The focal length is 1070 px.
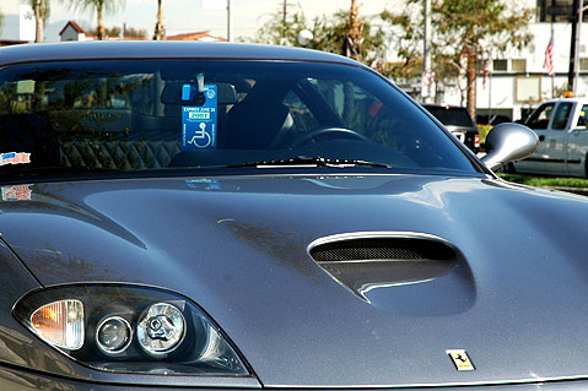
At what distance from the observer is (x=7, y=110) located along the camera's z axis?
131 inches

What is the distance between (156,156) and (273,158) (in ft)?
1.19

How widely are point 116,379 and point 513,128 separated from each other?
7.39ft

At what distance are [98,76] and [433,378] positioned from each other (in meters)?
1.87

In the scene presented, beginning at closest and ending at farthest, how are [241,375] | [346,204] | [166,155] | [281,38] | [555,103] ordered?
[241,375], [346,204], [166,155], [555,103], [281,38]

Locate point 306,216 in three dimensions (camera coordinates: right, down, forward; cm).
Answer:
(3, 5, 251)

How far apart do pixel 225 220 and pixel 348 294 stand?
39 centimetres

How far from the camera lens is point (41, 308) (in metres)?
2.12

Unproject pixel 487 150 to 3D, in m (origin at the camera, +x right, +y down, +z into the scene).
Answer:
(0.69, -0.16, 3.80)

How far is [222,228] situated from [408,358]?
563mm

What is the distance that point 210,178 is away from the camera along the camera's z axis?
298cm

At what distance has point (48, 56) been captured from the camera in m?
3.56

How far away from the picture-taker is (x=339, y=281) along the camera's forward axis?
90.8 inches

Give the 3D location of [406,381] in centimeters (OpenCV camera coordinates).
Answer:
(22, 36, 207)

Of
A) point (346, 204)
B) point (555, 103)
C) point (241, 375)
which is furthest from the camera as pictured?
point (555, 103)

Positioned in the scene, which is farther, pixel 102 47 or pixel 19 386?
pixel 102 47

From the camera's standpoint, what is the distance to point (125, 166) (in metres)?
3.18

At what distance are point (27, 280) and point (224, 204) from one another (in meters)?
0.59

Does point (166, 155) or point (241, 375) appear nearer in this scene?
point (241, 375)

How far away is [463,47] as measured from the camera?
166 feet

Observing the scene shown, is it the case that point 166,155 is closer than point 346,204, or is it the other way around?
point 346,204

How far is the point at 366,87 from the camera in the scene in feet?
12.4

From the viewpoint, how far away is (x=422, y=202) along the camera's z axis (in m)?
2.73
